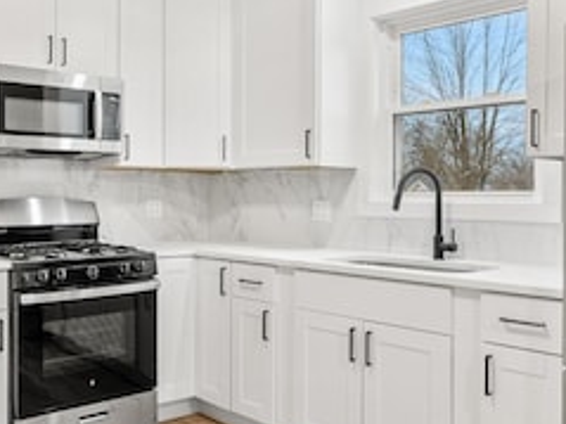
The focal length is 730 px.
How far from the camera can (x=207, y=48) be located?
4107 mm

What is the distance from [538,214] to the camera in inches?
127

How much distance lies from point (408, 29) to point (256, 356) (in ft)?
5.92

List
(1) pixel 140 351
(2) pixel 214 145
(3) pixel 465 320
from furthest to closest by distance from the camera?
(2) pixel 214 145
(1) pixel 140 351
(3) pixel 465 320

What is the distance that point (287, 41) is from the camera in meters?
3.86

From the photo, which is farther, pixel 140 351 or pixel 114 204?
pixel 114 204

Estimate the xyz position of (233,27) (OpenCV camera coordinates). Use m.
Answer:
(-0.30, -1.03, 4.13)

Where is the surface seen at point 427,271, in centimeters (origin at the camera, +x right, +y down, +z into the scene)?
(54, 24, 298)

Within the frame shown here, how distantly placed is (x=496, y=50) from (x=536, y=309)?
146 cm

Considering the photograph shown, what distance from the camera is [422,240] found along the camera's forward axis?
3605 millimetres

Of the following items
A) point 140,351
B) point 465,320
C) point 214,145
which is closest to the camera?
point 465,320

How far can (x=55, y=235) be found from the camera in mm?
3751

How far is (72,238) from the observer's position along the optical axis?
383 cm

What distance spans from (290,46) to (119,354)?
1787 millimetres

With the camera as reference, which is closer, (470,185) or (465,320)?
(465,320)

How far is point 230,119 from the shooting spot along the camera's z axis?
4117mm

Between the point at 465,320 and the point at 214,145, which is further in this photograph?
the point at 214,145

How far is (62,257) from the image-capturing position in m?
3.18

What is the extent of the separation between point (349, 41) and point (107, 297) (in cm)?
178

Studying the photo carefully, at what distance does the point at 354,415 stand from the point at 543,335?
877 millimetres

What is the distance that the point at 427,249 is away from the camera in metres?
3.58

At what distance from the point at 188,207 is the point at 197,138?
61 centimetres

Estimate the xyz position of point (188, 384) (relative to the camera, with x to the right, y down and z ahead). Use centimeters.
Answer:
(-51, 91, 377)
